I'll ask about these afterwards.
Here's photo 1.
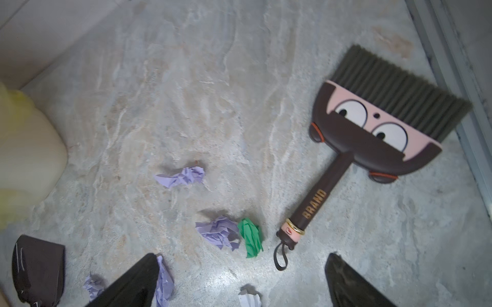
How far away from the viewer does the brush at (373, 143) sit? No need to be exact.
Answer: 220 millimeters
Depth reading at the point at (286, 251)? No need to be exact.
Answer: 266 millimeters
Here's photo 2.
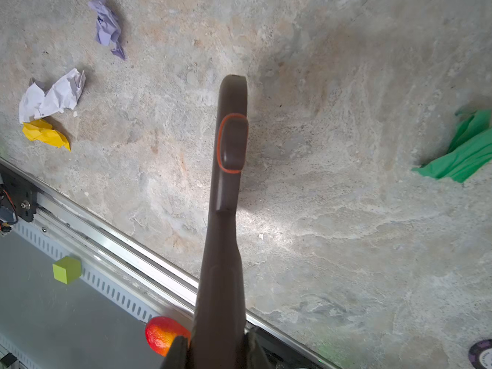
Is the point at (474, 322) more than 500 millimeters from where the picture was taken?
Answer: No
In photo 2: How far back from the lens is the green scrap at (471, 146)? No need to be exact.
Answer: 224 millimeters
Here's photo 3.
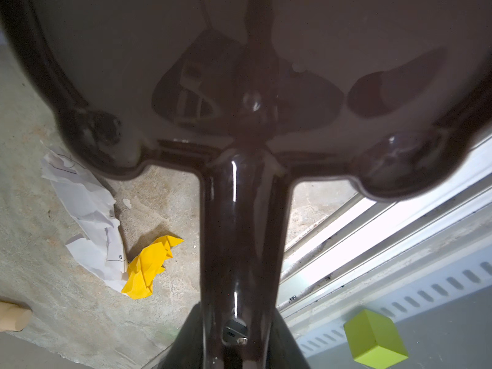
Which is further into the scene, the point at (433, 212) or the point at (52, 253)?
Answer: The point at (52, 253)
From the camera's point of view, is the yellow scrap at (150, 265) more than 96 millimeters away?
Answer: Yes
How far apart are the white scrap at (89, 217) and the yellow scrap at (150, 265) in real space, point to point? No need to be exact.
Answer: 59 millimeters
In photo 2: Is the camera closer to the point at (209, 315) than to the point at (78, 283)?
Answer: Yes
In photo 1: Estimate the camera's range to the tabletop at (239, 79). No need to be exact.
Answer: 276 millimeters
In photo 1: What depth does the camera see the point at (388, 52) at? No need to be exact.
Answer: 225 millimeters
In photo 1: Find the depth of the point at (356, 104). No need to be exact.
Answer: 225 millimeters
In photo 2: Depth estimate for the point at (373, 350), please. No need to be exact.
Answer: 296 millimeters
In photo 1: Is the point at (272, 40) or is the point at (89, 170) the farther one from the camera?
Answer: The point at (89, 170)
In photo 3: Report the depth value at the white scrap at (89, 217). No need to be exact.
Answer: 150 millimeters
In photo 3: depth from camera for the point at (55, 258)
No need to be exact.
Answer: 206 millimeters
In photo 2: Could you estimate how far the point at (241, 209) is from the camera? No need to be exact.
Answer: 301 millimeters
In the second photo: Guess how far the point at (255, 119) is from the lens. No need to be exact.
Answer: 277 millimeters
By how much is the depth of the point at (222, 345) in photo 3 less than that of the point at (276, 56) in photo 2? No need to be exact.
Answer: 198 millimeters
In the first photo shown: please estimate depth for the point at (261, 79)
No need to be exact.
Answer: 267 millimeters
